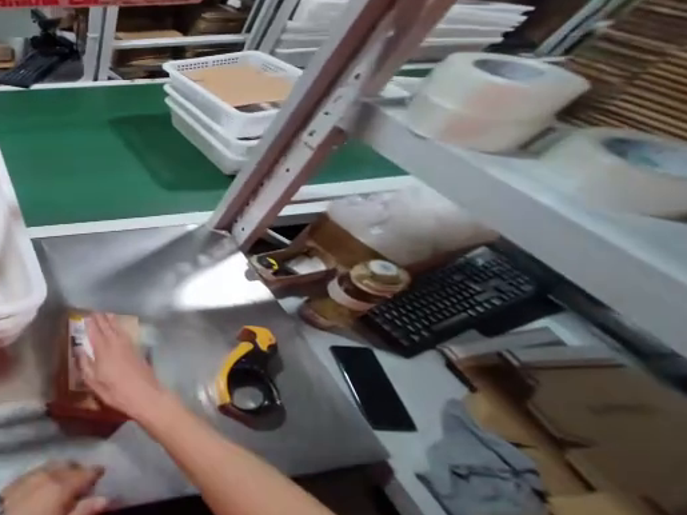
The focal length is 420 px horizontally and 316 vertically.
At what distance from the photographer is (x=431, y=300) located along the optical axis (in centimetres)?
212.0

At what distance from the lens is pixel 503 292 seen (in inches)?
90.05

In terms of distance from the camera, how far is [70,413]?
2.037 ft

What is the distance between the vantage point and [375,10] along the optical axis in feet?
2.762

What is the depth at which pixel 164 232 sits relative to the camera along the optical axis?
3.686 ft

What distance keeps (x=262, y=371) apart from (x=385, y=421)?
226mm

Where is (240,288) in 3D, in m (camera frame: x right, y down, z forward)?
(-0.190, 0.108, 1.080)

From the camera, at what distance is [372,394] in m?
1.054

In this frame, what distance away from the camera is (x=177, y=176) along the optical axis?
1.346 meters

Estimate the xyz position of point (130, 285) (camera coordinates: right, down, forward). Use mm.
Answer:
(-421, 118, 989)

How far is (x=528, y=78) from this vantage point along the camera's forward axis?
3.203 ft

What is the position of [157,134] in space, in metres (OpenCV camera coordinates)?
(-0.532, -0.564, 1.480)

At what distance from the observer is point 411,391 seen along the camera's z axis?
44.10 inches
